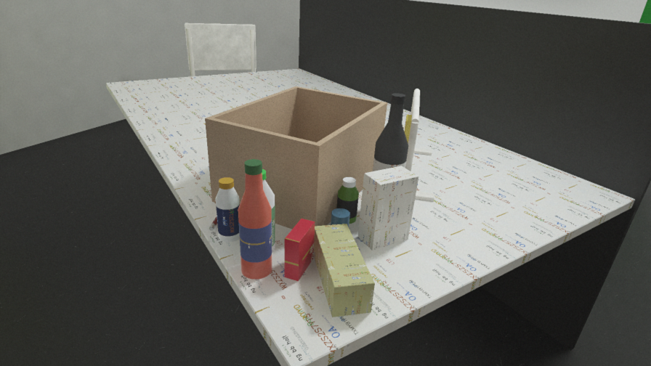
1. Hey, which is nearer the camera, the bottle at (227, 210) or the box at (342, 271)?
box
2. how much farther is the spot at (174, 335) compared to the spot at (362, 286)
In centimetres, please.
71.8
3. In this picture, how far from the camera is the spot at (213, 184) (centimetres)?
100.3
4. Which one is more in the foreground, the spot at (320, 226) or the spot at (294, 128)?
spot at (320, 226)
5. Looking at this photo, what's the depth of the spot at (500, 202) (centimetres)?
110.5
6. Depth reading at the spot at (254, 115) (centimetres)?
107.6
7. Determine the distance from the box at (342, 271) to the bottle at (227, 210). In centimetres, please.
28.8
